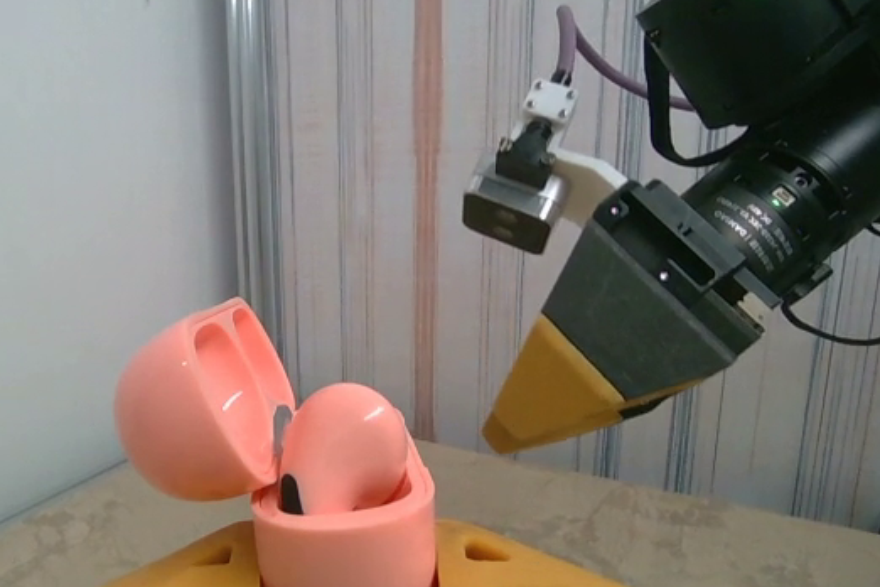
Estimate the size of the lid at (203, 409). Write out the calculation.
Real span: about 2.1 cm
Edges: (167, 329), (242, 493)
Apparent span = sqrt((242 - 167)^2 + (493 - 329)^2) = 180 px
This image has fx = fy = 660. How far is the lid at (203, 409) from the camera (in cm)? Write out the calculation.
Distance = focal length * real span / apparent span = 660 * 2.1 / 180 = 7.7 cm
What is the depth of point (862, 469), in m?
0.62
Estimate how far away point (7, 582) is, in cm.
52.0
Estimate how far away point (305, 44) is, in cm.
83.3
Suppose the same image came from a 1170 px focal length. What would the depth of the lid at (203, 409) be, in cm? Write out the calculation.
Distance = focal length * real span / apparent span = 1170 * 2.1 / 180 = 13.7 cm
